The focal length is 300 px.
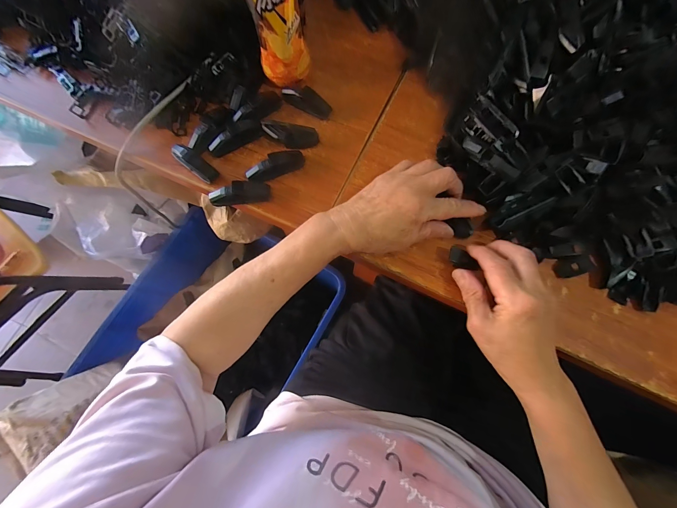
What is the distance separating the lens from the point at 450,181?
318mm

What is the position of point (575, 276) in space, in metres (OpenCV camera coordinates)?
(0.267, 0.025, 0.338)

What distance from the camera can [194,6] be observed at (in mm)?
403

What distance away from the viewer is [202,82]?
41.7cm

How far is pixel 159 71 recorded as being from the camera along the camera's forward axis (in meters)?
0.41

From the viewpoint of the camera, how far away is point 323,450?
0.818ft

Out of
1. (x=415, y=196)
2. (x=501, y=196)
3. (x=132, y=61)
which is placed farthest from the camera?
(x=132, y=61)

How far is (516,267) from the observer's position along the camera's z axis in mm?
292

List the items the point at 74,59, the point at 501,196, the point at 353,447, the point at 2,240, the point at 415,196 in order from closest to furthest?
the point at 353,447 < the point at 415,196 < the point at 501,196 < the point at 74,59 < the point at 2,240

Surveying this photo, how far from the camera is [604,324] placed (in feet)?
1.07

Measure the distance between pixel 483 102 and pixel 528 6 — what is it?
0.12 m

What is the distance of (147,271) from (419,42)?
0.68m

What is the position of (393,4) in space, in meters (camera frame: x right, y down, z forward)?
(0.078, -0.358, 0.430)

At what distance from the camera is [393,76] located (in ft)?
1.38

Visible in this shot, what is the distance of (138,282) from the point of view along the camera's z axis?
66.4 cm

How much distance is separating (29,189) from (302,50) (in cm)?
88.9

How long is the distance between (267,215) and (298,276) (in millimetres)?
102

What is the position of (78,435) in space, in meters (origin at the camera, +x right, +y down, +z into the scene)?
(-0.174, 0.122, 0.201)

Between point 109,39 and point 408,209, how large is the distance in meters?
0.47

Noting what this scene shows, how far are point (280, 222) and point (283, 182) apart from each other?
54mm

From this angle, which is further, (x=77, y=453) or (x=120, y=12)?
(x=120, y=12)

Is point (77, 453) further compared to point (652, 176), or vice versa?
point (652, 176)

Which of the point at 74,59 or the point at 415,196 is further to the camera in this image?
the point at 74,59
